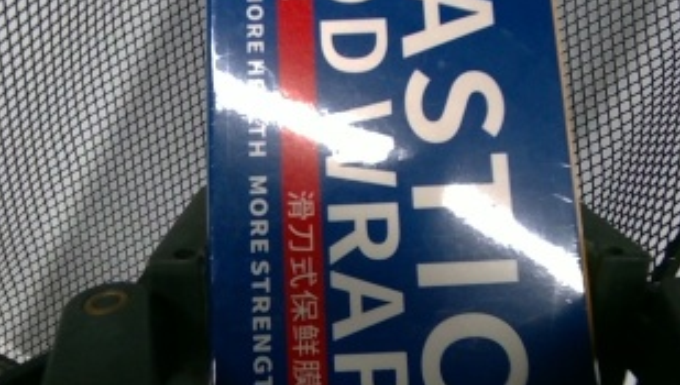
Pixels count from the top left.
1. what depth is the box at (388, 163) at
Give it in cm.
Approximately 6.2 cm.
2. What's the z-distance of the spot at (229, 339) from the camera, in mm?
Around 61 mm.
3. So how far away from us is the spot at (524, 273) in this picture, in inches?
2.4 in from the camera.
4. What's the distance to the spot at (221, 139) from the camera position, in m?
Estimated at 0.063 m.
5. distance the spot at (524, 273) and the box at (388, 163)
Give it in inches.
0.9 in
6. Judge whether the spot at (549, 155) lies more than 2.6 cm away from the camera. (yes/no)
yes
